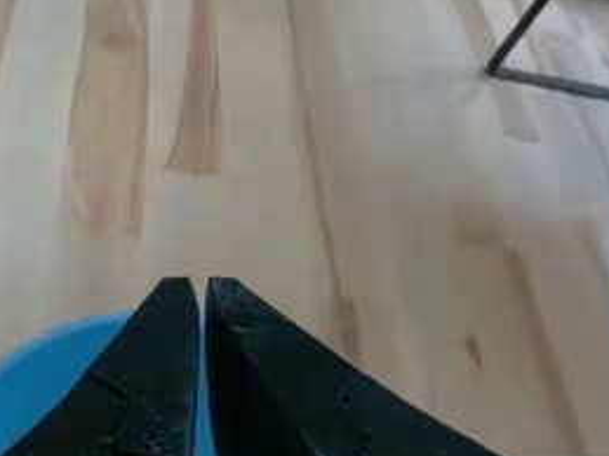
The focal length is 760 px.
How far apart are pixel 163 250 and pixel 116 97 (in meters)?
0.109

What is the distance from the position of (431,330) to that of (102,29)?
264mm

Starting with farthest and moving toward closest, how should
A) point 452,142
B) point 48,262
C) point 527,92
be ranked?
point 527,92 > point 452,142 > point 48,262

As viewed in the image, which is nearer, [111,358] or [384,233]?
[111,358]

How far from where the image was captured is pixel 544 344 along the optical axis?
43.5cm

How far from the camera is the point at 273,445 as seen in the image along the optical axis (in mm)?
75

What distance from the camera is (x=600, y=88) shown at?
0.614 meters

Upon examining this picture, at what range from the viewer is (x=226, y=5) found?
523 mm

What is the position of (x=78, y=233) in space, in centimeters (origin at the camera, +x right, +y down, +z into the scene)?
(-11.1, 0.3, 36.5)

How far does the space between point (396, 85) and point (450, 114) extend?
1.56 inches

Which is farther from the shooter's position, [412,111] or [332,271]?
[412,111]

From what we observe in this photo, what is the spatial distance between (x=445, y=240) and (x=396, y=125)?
0.089 metres

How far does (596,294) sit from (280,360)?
1.393ft

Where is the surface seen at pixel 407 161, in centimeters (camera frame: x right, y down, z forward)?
(6.0, -4.2, 48.7)

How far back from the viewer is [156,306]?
0.305ft

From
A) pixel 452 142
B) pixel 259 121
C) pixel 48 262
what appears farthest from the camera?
pixel 452 142

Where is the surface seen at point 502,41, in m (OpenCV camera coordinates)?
(0.145, -0.143, 0.615)

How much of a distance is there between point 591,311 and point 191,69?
0.266 meters

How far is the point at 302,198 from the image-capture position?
43.6 cm

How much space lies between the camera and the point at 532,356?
0.426 meters

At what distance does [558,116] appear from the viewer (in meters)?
0.575

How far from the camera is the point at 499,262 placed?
1.514ft
